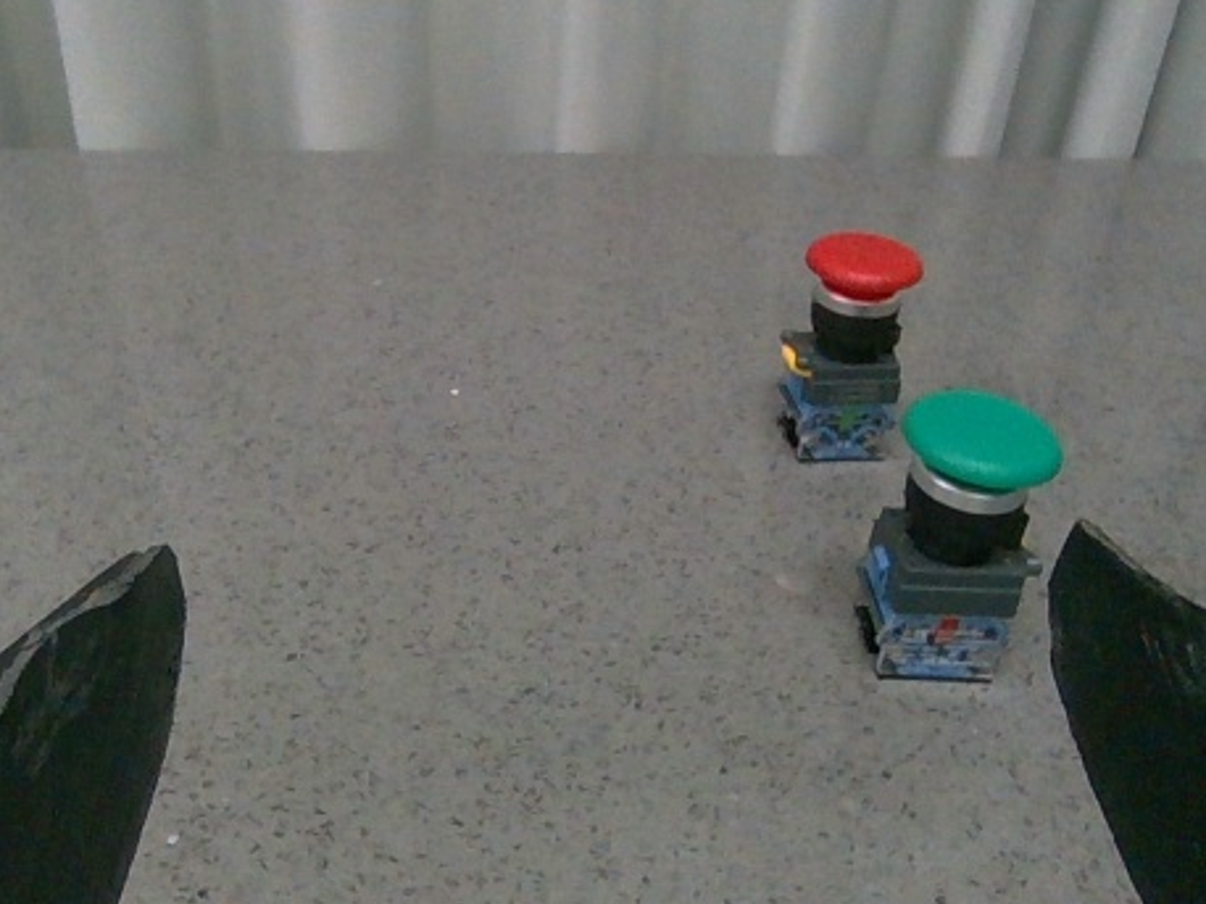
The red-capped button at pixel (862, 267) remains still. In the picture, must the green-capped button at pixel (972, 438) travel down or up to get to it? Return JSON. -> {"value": "up"}
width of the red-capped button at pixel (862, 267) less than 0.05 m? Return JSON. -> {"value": true}
